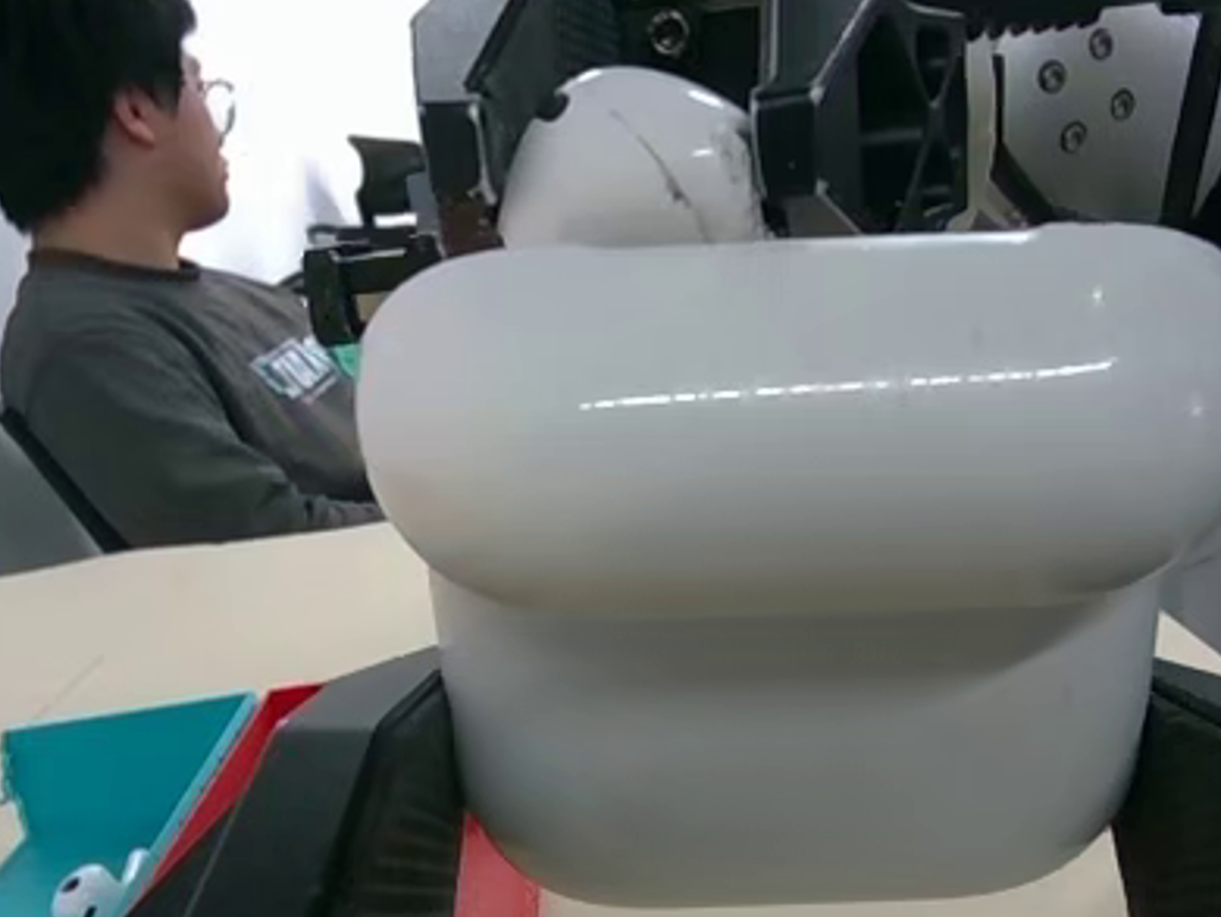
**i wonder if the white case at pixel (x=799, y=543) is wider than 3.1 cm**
Yep

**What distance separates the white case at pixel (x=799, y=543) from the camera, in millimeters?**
71 mm from the camera.

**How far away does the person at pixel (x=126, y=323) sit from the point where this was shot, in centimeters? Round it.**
About 96 cm from the camera.

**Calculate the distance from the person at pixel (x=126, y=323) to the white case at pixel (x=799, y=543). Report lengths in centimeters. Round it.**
The distance is about 102 cm.

